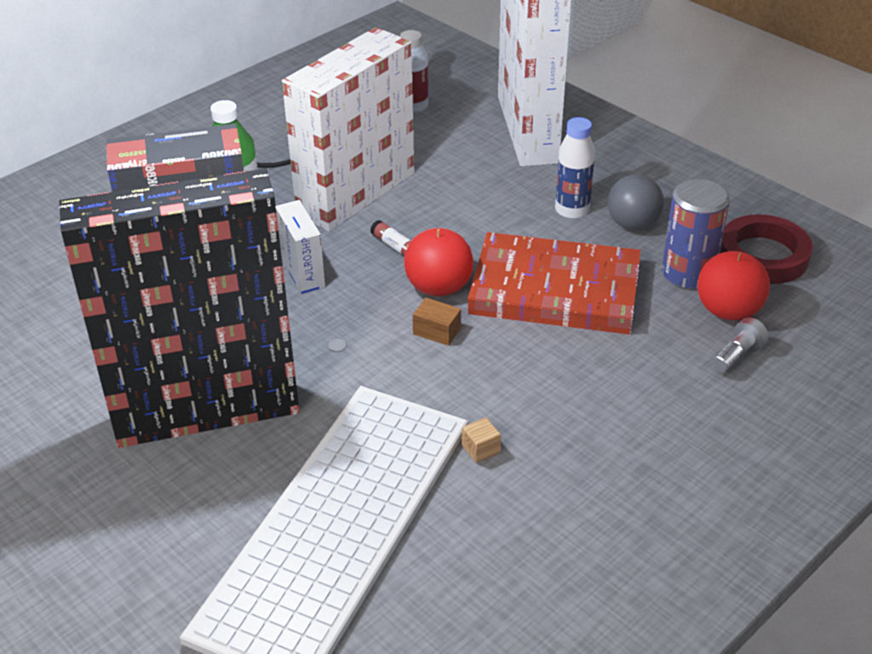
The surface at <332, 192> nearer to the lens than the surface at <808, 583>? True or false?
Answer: True.
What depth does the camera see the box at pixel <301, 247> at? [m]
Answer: 1.44 metres.
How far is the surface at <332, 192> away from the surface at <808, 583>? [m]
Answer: 1.00 metres.
